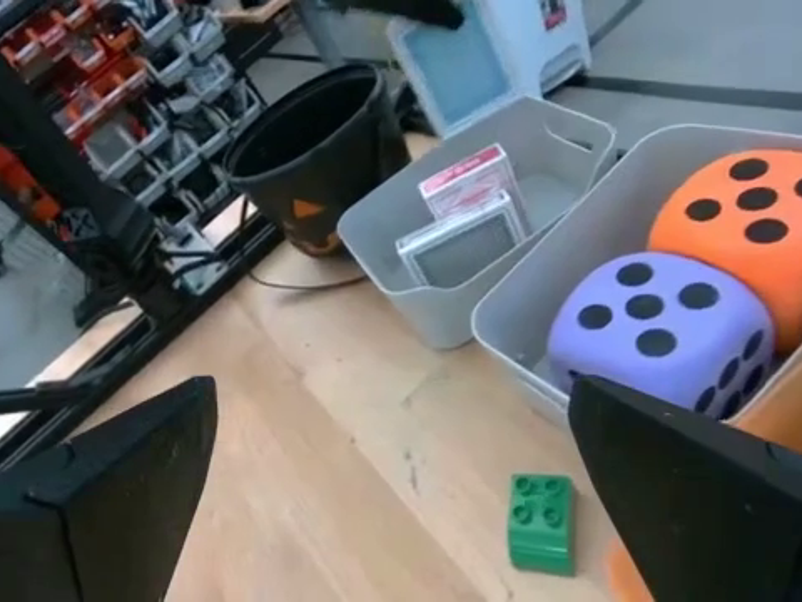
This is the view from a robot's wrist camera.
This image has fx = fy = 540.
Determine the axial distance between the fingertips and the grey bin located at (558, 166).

Approx. 37.3 cm.

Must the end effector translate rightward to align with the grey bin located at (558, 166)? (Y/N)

Y.

